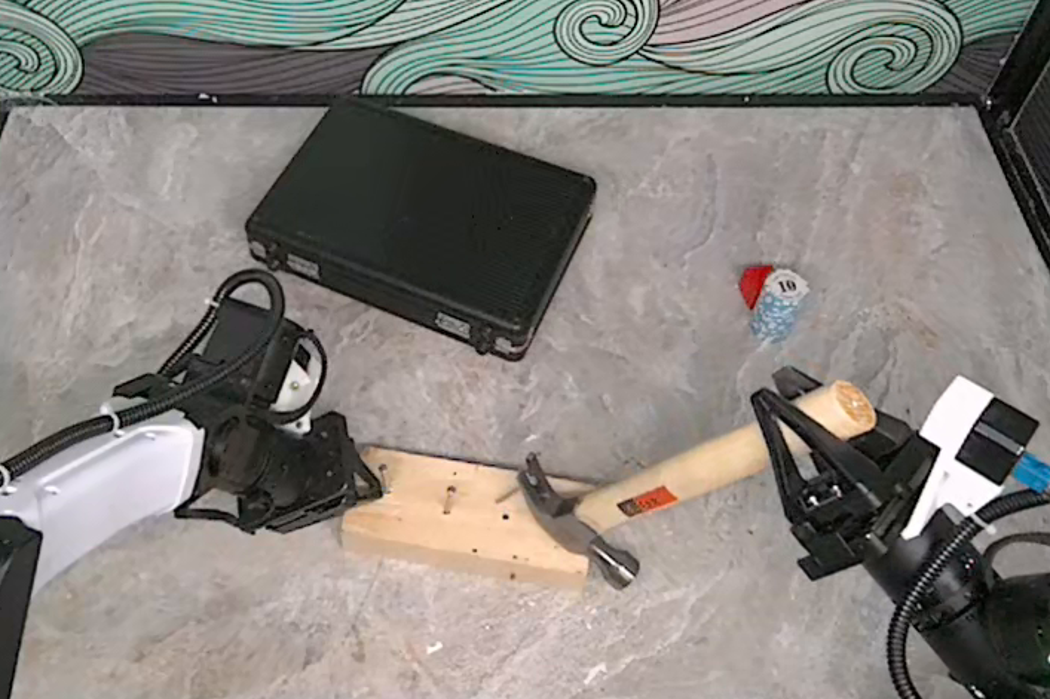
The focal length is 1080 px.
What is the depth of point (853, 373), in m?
1.007
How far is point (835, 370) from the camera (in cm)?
100.9
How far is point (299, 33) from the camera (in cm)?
120.9
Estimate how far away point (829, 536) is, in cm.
62.3
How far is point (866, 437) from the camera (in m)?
0.634
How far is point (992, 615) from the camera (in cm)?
57.1
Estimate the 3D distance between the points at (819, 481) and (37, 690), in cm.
60.7
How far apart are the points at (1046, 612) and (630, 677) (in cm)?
37.9
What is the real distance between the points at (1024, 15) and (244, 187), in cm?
87.3
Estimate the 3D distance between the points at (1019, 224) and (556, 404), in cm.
53.9
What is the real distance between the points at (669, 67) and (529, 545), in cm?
61.2
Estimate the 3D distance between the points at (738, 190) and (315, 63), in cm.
49.1
